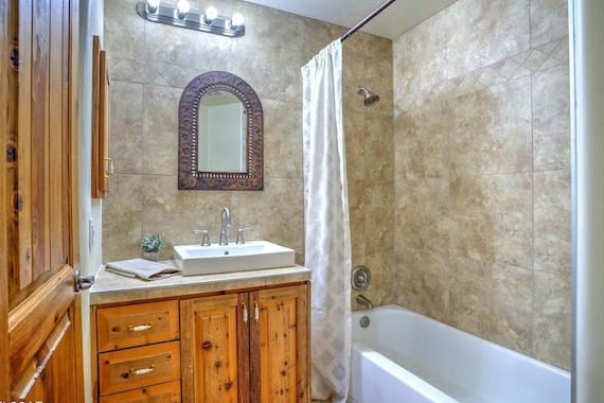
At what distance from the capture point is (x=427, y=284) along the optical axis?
2.35 meters

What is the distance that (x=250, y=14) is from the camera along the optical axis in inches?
84.9

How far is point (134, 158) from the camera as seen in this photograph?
1.82 meters

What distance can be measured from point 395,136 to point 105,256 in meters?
2.29

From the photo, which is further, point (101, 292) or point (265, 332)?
point (265, 332)

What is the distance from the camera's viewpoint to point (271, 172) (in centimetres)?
221

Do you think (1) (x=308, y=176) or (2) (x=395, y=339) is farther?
(2) (x=395, y=339)

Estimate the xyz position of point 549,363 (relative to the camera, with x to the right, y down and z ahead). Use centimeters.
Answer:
(128, 84, 167)

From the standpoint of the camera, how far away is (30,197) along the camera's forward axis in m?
0.48

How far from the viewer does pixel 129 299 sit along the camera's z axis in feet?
4.37

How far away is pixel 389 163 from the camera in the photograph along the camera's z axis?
2.63 meters

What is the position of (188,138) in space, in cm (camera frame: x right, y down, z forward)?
(-73, -40, 195)

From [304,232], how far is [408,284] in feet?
3.13

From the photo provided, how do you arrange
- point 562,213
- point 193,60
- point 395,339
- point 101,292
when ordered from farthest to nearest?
point 395,339 → point 193,60 → point 562,213 → point 101,292

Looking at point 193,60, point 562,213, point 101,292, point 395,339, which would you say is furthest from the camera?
point 395,339

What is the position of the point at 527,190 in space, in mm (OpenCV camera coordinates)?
(1230, -60, 1753)

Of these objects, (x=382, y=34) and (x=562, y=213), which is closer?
(x=562, y=213)

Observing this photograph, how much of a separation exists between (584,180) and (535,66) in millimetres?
1346

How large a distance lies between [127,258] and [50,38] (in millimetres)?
1496

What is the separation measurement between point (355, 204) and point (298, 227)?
52cm

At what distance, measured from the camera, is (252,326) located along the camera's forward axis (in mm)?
1574

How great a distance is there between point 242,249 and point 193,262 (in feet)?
1.55

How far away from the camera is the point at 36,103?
502mm
